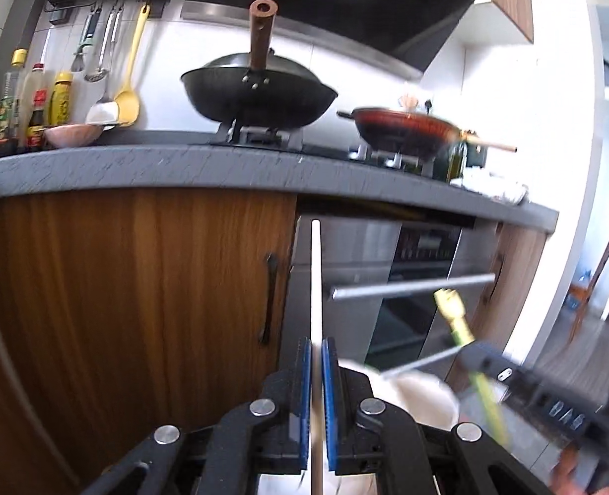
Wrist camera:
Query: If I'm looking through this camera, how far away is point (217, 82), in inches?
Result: 19.8 in.
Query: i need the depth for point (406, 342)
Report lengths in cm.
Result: 65.5 cm.
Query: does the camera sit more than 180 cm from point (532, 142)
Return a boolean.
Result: False
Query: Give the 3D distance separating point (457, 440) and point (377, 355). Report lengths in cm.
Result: 60.5 cm.
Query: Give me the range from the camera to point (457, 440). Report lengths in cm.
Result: 5.9 cm.
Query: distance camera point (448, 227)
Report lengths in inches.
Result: 23.6 in.
